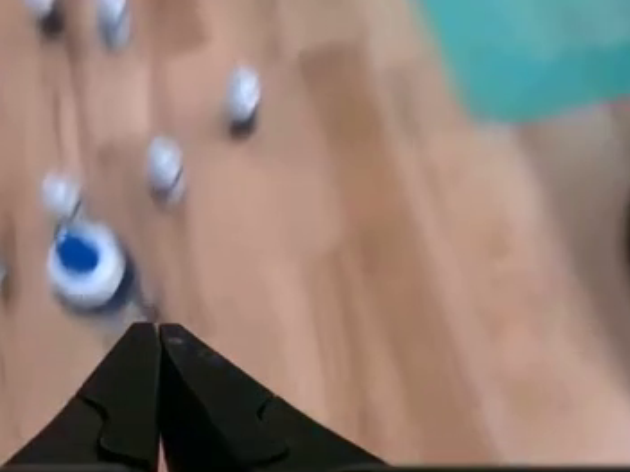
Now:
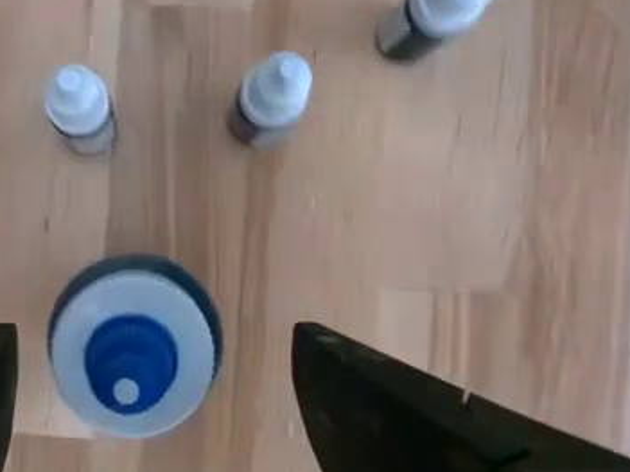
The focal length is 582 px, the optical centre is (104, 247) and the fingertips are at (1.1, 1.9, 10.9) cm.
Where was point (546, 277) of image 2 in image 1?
[365, 230]
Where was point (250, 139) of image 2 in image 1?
[164, 202]
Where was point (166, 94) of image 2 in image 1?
[113, 191]
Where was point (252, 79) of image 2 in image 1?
[155, 168]
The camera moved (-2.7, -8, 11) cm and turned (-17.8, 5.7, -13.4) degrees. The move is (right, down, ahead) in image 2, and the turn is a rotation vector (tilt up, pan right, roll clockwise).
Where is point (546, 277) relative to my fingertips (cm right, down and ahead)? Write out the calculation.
In image 1: (365, 230)
Lens distortion: small
Without the rotation = (365, 230) rotated by (17.8, -5.7, 13.4) degrees = (326, 104)
Parallax in x = 326 − 546 = -220 px
Pixels from centre = 326 − 104 = 222 px
Depth = (focal length × move right − pixels from centre × move ahead) / parallax = (582 × (-2.7) − 222 × 11) / (-220) = (-1571.4 − 2442) / (-220) = -4013.4 / (-220) = 18.2 cm
Right of the camera ≈ 14.0 cm
Down from the camera ≈ 1.0 cm
From the fingertips = (right, down, depth) − fingertips = (14.0, 1.0, 18.2) − (1.1, 1.9, 10.9) = (12.9, -0.9, 7.3) cm
Would the fingertips close on that exact spot? no
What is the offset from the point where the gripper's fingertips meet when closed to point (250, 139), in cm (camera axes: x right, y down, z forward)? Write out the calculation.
In image 1: (164, 202)
Lens distortion: small
Without the rotation = (164, 202) rotated by (17.8, -5.7, 13.4) degrees = (140, 22)
Parallax in y = 22 − 139 = -117 px
Pixels from centre = 22 − 247 = -225 px
Depth = (focal length × move down − pixels from centre × move ahead) / parallax = (582 × (-8) − (-225) × 11) / (-117) = (-4656 − (-2475)) / (-117) = -2181 / (-117) = 18.6 cm
Right of the camera = (x − centre x) × depth / focal length = (250 − 104) × 18.6 / 582 = 4.7 cm
Down from the camera = (y − centre y) × depth / focal length = (139 − 247) × 18.6 / 582 = -3.5 cm
From the fingertips = (right, down, depth) − fingertips = (4.7, -3.5, 18.6) − (1.1, 1.9, 10.9) = (3.6, -5.4, 7.7) cm
Would the fingertips close on that exact spot? no
